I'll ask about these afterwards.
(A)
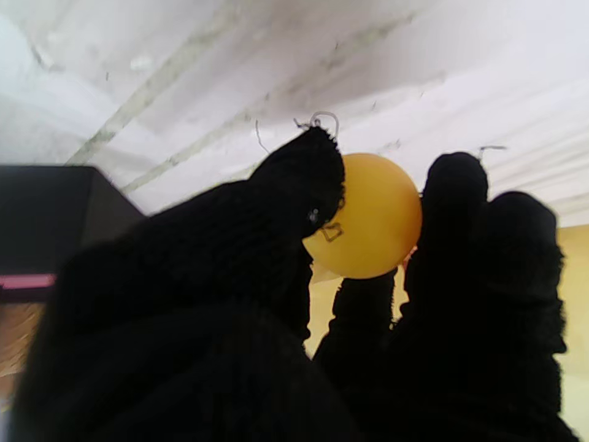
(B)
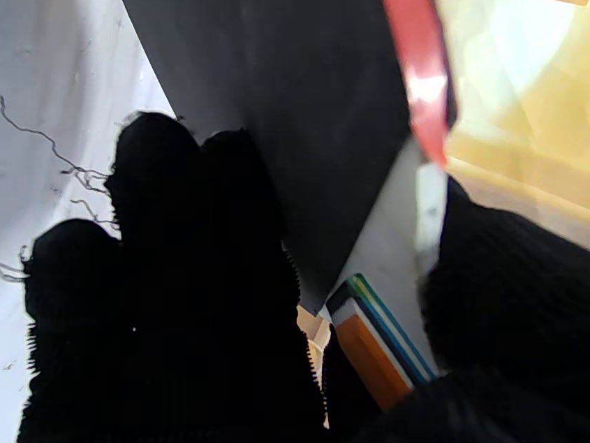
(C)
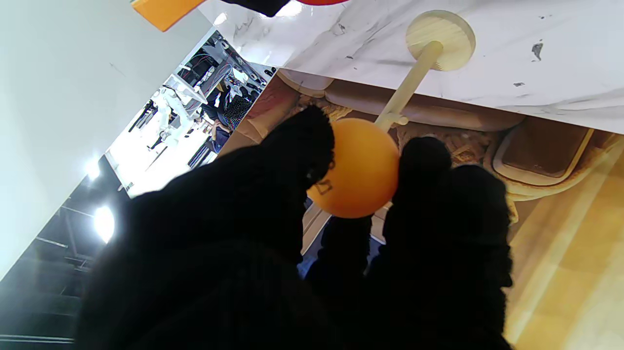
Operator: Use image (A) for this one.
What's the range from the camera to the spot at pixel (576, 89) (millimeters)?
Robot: Its depth is about 178 mm.
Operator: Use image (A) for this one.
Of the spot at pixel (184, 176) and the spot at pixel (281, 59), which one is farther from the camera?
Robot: The spot at pixel (184, 176) is farther.
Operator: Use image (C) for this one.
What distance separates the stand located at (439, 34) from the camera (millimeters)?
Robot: Around 333 mm.
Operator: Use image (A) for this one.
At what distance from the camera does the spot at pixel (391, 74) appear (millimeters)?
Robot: Somewhere near 168 mm.
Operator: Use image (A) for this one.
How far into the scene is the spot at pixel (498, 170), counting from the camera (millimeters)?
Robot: It's 273 mm away.
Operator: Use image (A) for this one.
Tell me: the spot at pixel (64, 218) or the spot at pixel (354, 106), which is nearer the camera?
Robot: Going with the spot at pixel (354, 106).
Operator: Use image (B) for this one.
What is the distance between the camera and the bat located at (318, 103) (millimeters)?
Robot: 74 mm.
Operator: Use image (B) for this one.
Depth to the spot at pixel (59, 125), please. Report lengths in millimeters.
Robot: Looks like 176 mm.
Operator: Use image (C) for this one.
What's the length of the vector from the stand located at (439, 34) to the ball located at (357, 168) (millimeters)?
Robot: Roughly 323 mm in a straight line.
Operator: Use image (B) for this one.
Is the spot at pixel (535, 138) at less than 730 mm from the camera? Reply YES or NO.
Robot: YES
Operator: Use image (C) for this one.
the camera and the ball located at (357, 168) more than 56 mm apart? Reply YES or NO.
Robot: YES
